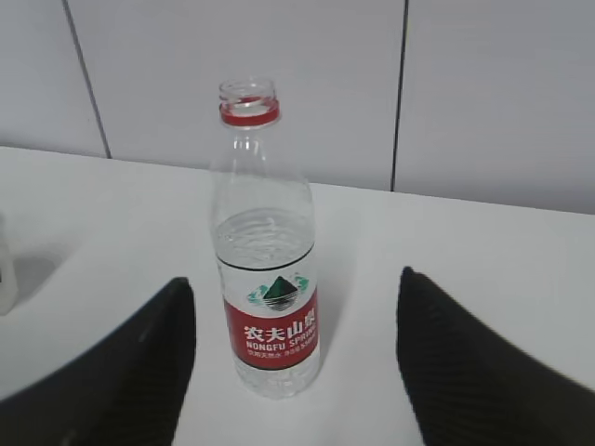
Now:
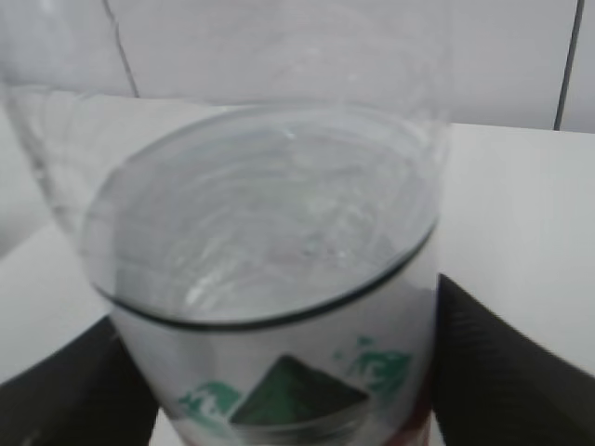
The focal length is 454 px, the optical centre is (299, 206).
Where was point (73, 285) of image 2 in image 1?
[127, 273]
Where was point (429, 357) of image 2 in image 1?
on the gripper
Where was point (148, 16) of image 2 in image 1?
[136, 96]
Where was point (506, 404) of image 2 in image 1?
on the gripper
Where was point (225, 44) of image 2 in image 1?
[193, 118]
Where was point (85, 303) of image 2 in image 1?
[138, 281]
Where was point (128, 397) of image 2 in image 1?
on the gripper
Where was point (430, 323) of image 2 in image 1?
on the gripper
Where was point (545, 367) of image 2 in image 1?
on the gripper
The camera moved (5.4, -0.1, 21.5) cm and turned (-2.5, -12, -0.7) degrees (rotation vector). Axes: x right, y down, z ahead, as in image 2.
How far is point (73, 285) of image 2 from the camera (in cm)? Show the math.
In image 1: (127, 273)
Lens distortion: small
Without the rotation = (127, 273) rotated by (2.5, 12, 0.7) degrees = (229, 248)
Parallax in x = 229 − 73 = 156 px
Pixels from centre = 229 − 299 = -70 px
Depth = (focal length × move right − pixels from centre × move ahead) / parallax = (454 × 5.4 − (-70) × 21.5) / 156 = (2451.6 − (-1505)) / 156 = 3956.6 / 156 = 25.4 cm
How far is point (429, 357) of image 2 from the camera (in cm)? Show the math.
In image 1: it moves with the camera, so can't triangulate
Depth by eye ≈ 10.7 cm
